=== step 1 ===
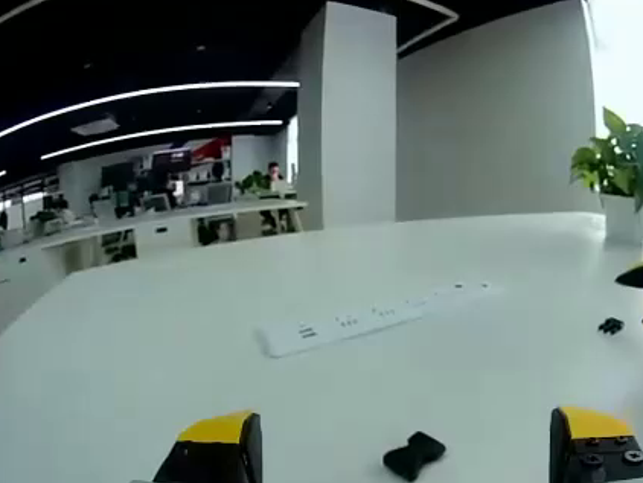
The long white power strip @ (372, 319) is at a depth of 30.7 centimetres.
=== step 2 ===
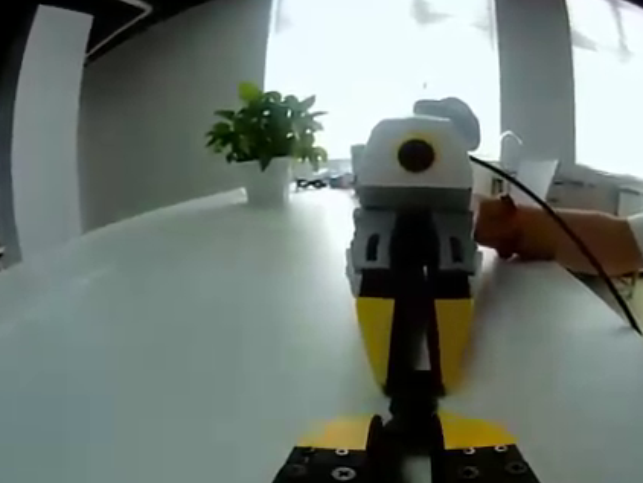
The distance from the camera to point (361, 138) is 228.1 centimetres.
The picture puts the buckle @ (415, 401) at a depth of 12.8 centimetres.
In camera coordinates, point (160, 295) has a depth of 30.6 centimetres.
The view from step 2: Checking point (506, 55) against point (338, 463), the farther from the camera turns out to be point (506, 55).
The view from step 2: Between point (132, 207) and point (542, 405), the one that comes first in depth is point (542, 405).
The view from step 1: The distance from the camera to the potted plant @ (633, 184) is 48.7 centimetres.
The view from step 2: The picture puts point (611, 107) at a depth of 162.0 centimetres.
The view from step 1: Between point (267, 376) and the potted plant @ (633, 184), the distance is 84.1 centimetres.
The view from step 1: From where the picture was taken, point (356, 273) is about 46.3 centimetres away.
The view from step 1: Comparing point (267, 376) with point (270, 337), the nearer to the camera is point (267, 376).
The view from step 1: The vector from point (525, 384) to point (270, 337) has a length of 21.7 centimetres.
